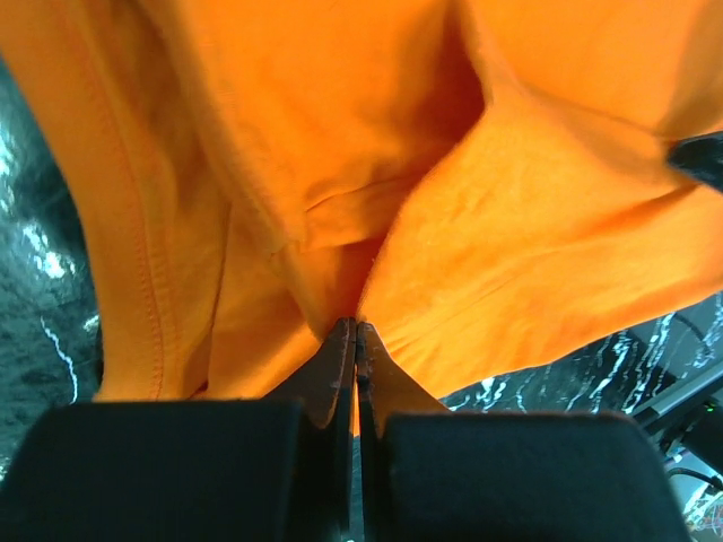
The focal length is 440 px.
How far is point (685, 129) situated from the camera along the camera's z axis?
210 mm

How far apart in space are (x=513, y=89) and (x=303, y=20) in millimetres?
75

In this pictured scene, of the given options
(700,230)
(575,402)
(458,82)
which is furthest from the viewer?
(575,402)

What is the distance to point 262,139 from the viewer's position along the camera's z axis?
0.122 m

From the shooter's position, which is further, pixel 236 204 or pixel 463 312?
pixel 463 312

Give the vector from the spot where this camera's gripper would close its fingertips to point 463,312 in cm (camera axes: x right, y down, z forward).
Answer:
(4.9, -0.2, 5.7)

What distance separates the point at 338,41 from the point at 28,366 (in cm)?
13.1

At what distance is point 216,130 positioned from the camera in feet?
0.372

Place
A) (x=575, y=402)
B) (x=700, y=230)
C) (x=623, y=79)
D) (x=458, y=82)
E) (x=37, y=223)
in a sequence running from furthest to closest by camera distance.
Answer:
(x=575, y=402)
(x=700, y=230)
(x=623, y=79)
(x=458, y=82)
(x=37, y=223)

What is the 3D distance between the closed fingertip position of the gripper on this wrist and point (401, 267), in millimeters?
30

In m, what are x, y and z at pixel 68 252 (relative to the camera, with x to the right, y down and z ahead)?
(-0.081, -0.006, 0.120)

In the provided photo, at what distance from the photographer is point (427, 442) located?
0.032 metres

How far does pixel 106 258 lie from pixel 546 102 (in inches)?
6.07

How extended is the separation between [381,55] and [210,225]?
7.2 cm

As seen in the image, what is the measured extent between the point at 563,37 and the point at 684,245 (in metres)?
0.198

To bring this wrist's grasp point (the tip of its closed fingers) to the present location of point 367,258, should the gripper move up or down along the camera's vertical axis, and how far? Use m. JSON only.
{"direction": "up", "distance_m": 0.025}

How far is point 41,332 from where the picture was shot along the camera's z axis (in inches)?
5.01

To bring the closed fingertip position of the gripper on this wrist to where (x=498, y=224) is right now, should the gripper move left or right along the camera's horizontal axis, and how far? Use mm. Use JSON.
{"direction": "right", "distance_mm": 57}

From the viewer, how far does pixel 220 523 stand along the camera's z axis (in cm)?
2.8

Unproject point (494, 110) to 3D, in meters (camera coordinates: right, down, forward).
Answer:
(0.044, -0.055, 0.146)

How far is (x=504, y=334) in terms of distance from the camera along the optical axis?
9.09 inches

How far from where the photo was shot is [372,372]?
0.317 ft

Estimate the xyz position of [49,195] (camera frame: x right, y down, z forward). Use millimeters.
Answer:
(-81, -20, 112)

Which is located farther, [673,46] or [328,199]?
[673,46]

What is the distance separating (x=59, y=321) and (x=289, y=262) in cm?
6.9

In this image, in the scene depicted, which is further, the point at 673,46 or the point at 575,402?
the point at 575,402

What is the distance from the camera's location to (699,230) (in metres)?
0.279
